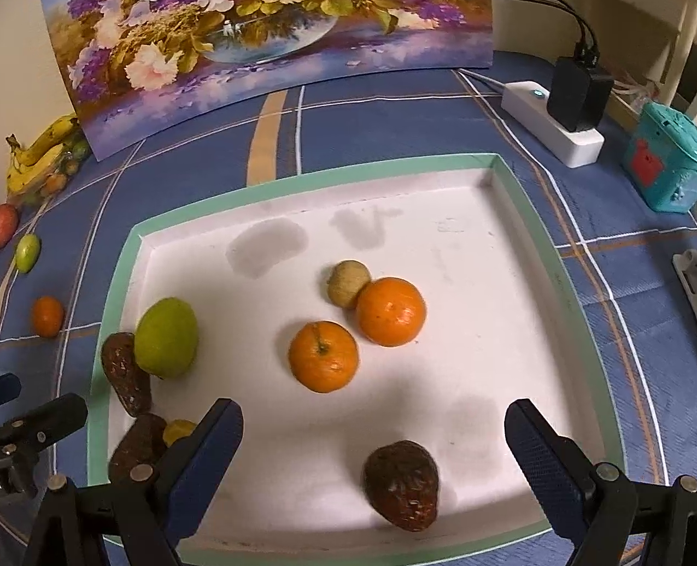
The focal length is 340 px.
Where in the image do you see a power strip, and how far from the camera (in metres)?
[554, 122], 0.236 metres

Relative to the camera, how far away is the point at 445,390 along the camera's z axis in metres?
0.161

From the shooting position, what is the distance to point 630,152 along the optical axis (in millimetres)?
217

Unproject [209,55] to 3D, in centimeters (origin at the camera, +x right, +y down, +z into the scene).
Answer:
(-17.5, -28.3, 31.7)

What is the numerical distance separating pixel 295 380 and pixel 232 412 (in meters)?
0.078

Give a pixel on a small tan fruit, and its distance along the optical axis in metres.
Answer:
(347, 282), 0.178 metres

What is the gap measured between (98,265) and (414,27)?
0.429 m

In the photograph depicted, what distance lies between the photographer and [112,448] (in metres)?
0.156

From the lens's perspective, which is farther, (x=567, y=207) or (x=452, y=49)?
(x=452, y=49)

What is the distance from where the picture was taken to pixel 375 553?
117mm

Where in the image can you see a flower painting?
(264, 27)

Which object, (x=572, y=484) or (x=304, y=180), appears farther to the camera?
(x=304, y=180)

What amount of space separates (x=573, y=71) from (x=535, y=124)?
0.254 feet

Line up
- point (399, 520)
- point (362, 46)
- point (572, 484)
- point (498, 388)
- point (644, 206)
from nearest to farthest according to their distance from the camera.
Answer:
point (572, 484), point (399, 520), point (498, 388), point (644, 206), point (362, 46)

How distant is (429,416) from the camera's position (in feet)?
0.509

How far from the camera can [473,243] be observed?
20.6cm

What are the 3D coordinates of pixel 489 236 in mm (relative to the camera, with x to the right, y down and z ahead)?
(93, -32, 207)

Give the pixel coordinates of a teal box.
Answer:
(671, 163)

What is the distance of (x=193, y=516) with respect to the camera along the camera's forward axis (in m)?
0.064

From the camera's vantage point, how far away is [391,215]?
0.227m

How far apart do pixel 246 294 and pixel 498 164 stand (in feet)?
0.634

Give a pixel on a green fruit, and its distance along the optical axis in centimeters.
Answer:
(167, 336), 16.5 centimeters
